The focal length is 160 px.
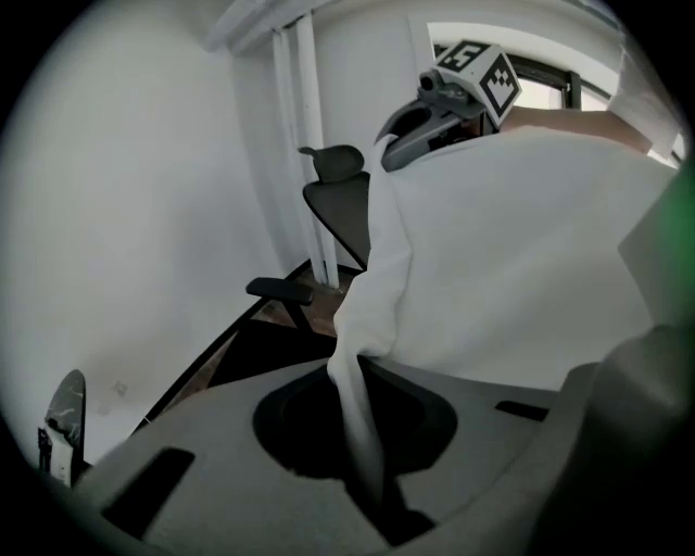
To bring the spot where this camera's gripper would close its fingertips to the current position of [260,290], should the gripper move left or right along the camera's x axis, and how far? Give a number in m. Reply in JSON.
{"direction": "left", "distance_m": 0.307}

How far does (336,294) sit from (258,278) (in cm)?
97.4

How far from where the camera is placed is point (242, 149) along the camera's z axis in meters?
0.851

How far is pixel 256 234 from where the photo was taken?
1.176 metres

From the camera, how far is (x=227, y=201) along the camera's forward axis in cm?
90.3

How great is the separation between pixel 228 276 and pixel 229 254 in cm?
16.2

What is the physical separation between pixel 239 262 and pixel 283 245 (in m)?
0.445

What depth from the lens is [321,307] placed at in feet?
4.620

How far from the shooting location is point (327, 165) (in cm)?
54.0

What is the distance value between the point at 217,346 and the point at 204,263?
2.270 ft

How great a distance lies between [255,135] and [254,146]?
0.283 feet

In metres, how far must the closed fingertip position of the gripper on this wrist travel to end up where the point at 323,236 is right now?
1.242

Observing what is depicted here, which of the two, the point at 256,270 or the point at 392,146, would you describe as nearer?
the point at 392,146

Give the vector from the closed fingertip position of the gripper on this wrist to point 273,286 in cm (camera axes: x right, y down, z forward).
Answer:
(-26.7, -2.0, 42.6)

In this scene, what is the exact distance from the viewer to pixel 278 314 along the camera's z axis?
1370 millimetres

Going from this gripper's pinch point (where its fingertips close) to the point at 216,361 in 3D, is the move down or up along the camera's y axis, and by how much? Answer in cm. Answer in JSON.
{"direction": "down", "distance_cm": 61.0}

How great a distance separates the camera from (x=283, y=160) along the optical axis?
1.134m

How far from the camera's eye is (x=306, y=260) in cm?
173.0

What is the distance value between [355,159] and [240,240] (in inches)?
38.00

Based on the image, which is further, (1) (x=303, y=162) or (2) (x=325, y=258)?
(2) (x=325, y=258)

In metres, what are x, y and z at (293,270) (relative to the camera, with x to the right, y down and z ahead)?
(-0.558, -0.056, 1.628)

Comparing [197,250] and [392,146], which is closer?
[392,146]

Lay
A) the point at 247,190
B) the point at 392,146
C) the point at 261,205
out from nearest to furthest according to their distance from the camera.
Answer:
the point at 392,146, the point at 247,190, the point at 261,205

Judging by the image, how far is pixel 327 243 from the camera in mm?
1283

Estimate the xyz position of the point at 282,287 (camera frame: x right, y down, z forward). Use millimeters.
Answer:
(-223, 37, 535)

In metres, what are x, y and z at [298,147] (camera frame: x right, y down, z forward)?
(-0.309, -0.798, 0.833)

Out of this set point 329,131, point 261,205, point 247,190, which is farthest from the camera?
point 261,205
